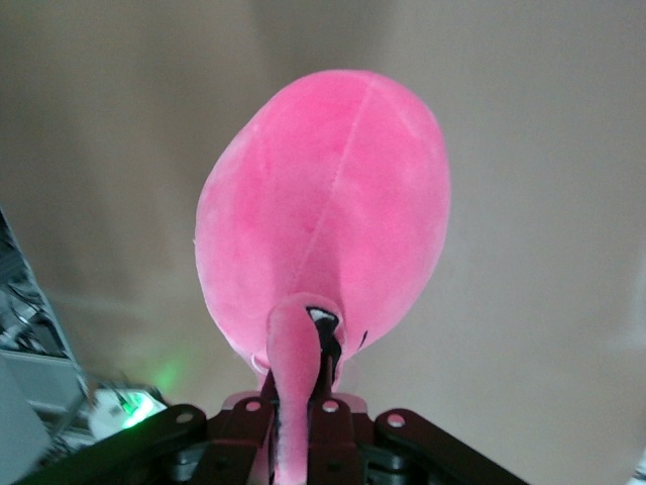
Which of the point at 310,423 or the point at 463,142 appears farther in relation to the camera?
the point at 463,142

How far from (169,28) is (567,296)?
0.65 m

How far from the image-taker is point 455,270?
578 mm

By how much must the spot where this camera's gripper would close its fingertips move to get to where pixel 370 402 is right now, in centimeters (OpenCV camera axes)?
(9.8, 24.2, 59.8)

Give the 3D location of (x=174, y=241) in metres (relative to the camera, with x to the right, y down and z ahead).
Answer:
(-0.258, -0.008, 0.664)

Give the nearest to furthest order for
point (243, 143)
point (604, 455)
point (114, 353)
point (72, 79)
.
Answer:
point (243, 143)
point (72, 79)
point (604, 455)
point (114, 353)

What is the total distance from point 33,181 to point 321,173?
0.70 meters

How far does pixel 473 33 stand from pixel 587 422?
660mm

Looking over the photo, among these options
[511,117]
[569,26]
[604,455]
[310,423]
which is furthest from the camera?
[604,455]

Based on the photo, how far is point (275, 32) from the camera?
469 mm

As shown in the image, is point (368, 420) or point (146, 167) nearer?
point (368, 420)

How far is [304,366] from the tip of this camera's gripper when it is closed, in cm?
4.1

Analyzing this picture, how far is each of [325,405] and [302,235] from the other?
6.7cm

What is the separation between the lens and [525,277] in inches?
22.08

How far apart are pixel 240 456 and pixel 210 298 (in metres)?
0.09

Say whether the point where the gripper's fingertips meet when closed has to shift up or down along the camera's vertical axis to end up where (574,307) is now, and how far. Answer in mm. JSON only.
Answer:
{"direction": "down", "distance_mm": 27}

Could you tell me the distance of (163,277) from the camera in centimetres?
71.1

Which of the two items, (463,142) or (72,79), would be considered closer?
(463,142)

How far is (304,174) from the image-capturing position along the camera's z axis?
0.17 meters

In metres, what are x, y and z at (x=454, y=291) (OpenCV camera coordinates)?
(0.197, 0.068, 0.598)

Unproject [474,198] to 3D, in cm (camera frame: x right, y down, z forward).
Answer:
(19.8, -6.4, 51.9)

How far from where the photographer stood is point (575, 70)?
1.395 ft

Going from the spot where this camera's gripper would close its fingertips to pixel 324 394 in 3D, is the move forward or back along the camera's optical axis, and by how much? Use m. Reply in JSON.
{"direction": "back", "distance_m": 0.036}

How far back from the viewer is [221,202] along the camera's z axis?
16.6cm

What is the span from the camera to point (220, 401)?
865 mm

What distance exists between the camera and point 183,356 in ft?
2.66

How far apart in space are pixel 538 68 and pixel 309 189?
400 mm
